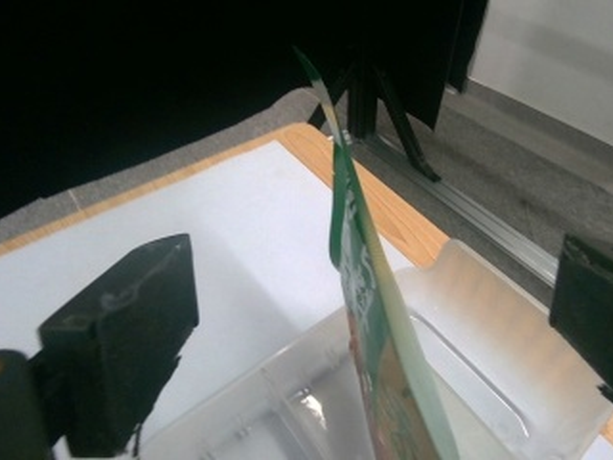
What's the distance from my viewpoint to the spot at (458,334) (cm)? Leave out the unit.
29.4
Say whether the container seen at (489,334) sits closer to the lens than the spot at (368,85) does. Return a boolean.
True
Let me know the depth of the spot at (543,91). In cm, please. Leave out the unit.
145.8
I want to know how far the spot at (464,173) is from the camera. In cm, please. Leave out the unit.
140.8
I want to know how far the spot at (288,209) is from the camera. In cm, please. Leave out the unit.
42.0
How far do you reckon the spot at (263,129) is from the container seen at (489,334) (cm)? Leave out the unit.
143.9
